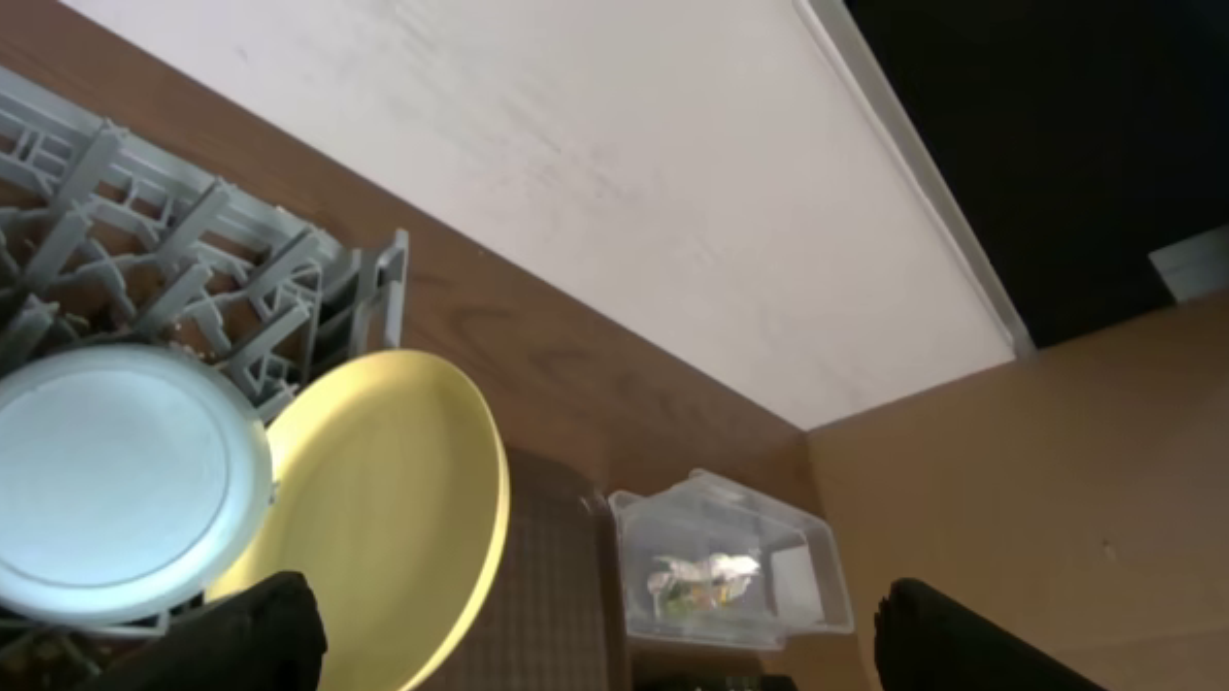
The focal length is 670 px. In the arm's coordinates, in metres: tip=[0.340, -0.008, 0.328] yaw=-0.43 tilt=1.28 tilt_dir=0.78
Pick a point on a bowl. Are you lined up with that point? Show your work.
Bowl: pixel (100, 479)
Going straight down, the gripper lands: below the image
Error right in the image ≈ -0.025 m
Error up in the image ≈ 0.086 m
Image right, in the arm's axes = (cos(yaw), sin(yaw)) = (cos(-0.43), sin(-0.43)) = (0.909, -0.417)
Image up, in the arm's axes = (-sin(yaw), cos(yaw)) = (0.417, 0.909)
Move = error right * image right + error up * image up = -0.025 * (0.909, -0.417) + 0.086 * (0.417, 0.909) = (0.013, 0.089) m
Goal = tip + move = (0.340, -0.008) + (0.013, 0.089) = (0.353, 0.081) m
Length of the move = sqrt(0.013^2 + 0.089^2) = 0.090 m
Lined up (within 0.02 m)? 0.090 >= 0.02, so no
